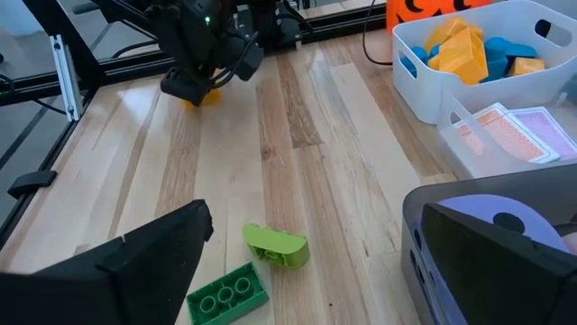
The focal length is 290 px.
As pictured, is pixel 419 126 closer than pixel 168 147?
Yes

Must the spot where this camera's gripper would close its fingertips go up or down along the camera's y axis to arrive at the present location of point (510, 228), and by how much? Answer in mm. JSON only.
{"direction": "down", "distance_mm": 23}

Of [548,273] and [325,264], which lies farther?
[325,264]

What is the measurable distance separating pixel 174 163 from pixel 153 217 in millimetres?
85

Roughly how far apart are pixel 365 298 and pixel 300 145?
20.3cm

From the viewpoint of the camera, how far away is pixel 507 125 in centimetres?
30.1

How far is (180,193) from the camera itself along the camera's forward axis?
36.5 centimetres

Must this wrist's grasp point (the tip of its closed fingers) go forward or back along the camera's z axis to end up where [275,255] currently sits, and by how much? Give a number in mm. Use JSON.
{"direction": "forward", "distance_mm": 162}

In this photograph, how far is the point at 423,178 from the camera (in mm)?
327

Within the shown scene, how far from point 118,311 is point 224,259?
0.246 metres

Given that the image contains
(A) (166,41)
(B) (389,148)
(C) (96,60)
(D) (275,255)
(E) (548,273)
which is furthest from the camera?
(C) (96,60)

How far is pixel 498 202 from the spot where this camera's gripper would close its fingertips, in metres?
0.165

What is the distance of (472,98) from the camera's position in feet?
1.090

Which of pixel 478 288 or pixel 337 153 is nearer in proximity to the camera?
pixel 478 288

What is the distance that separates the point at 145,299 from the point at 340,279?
22.5 cm

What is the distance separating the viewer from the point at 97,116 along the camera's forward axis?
512 millimetres

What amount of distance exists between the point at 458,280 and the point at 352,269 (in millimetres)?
194

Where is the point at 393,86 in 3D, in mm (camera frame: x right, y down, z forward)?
(162, -121, 452)

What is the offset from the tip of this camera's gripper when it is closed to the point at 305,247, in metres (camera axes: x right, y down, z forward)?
(0.004, 0.056, 0.155)

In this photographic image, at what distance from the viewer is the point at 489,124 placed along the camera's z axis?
12.28 inches

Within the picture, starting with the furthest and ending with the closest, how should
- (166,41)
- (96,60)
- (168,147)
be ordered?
(96,60) > (168,147) > (166,41)

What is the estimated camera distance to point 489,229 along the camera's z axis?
81 millimetres

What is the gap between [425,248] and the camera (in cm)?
19.5

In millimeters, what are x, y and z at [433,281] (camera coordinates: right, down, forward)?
(92, 74, 186)

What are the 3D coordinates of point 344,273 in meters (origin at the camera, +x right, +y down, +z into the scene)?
(0.052, 0.100, 0.269)

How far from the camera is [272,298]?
263mm

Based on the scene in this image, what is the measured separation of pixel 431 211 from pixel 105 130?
20.52 inches
